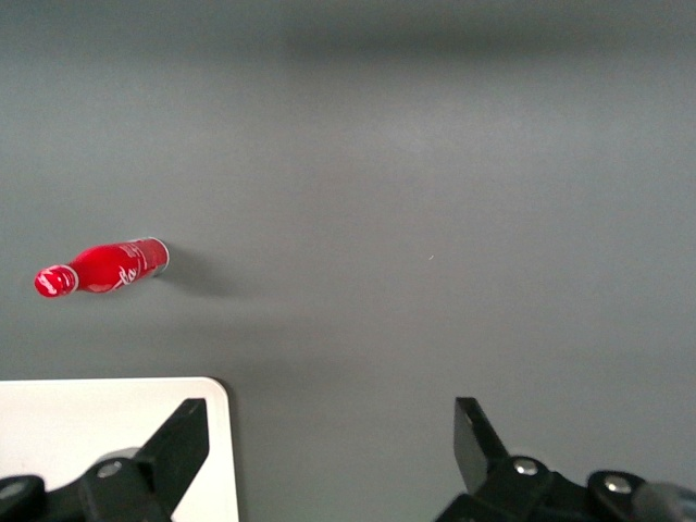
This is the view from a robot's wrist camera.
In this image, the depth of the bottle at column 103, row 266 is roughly 430 mm.
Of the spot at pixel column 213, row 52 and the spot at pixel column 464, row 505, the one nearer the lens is the spot at pixel column 464, row 505.
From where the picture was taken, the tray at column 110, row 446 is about 594 mm away.
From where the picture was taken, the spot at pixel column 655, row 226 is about 550 mm away.
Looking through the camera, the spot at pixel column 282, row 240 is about 554 mm away.
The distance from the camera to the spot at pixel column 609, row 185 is 542 mm.
